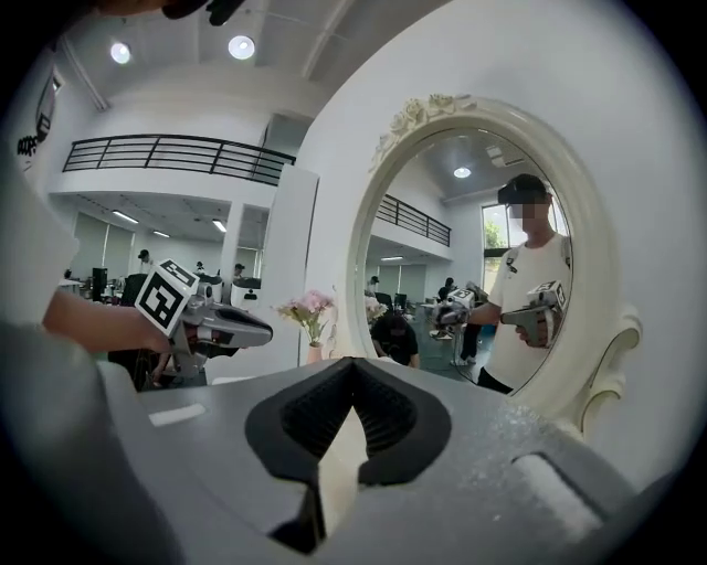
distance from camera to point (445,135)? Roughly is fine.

The depth is 10 inches.

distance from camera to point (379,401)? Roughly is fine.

The depth is 3 inches.

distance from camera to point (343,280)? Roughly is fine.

The depth is 19 inches.

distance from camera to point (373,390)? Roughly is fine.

The depth is 3 inches.

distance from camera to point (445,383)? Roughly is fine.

The depth is 3 inches.

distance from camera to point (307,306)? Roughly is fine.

The depth is 18 inches.

